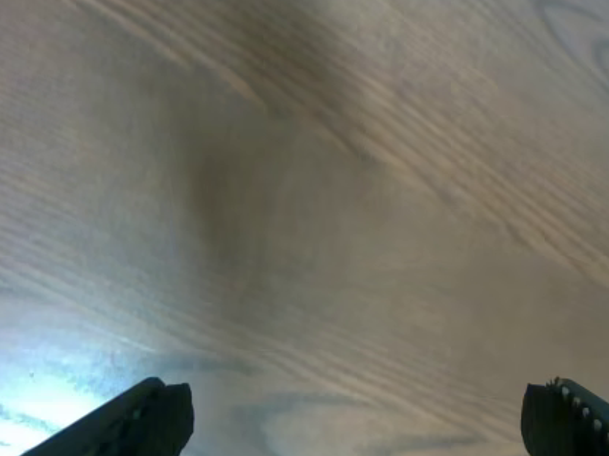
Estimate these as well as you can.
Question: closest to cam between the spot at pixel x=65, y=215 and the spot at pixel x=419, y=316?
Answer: The spot at pixel x=65, y=215.

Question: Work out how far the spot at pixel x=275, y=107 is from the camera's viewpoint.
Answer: 37.4 cm.

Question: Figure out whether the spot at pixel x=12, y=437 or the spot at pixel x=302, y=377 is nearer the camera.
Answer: The spot at pixel x=12, y=437.

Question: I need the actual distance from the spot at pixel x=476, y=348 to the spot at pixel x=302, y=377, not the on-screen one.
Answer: 16.2 cm.

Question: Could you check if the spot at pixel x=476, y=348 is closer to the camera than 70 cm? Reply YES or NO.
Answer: YES.

